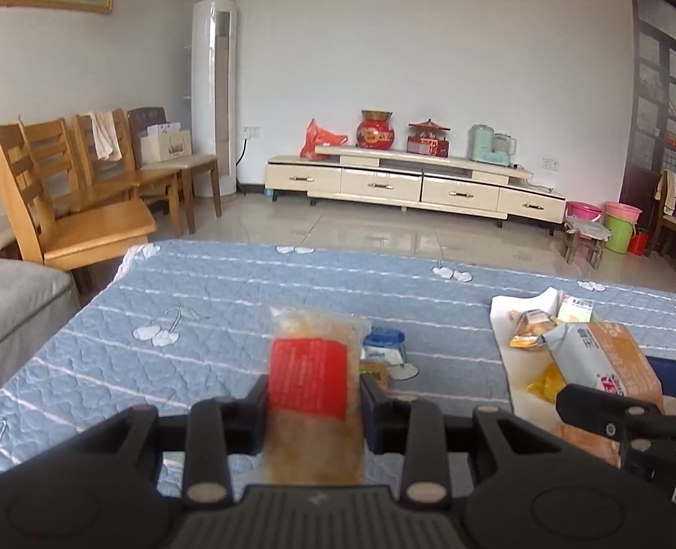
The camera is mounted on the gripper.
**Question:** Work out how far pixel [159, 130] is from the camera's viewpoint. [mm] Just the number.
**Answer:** 2030

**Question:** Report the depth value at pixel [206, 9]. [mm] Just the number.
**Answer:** 2194

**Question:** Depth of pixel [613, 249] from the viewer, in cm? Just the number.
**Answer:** 247

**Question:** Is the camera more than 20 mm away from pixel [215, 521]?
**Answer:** yes

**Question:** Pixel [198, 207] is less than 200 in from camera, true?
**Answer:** yes

